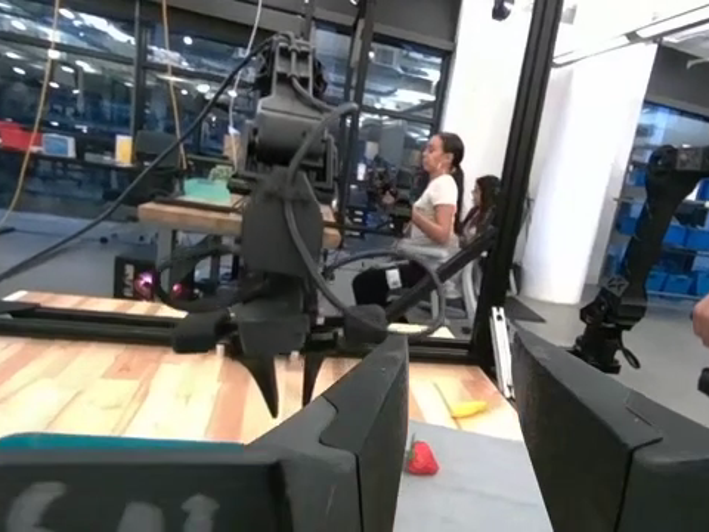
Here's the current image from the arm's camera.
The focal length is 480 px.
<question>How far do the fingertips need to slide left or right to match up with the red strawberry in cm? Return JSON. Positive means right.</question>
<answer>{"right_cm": -0.5}</answer>
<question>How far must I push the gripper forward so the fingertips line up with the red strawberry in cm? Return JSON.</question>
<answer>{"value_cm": 29.9}</answer>
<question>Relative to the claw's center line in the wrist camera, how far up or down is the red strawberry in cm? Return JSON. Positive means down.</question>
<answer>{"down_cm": 29.5}</answer>
